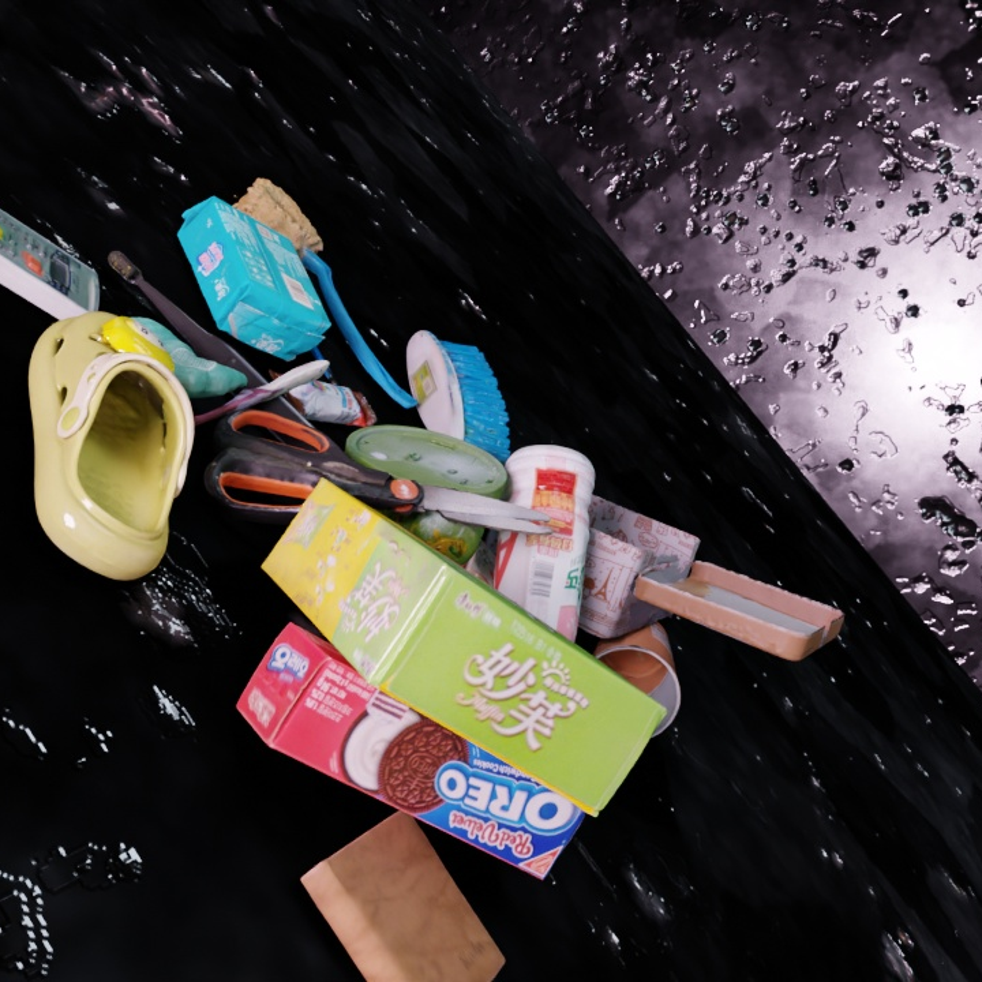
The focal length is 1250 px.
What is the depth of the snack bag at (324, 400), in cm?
96.3
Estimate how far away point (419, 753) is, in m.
0.657
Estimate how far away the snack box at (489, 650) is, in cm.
69.6
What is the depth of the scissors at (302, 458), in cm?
81.3
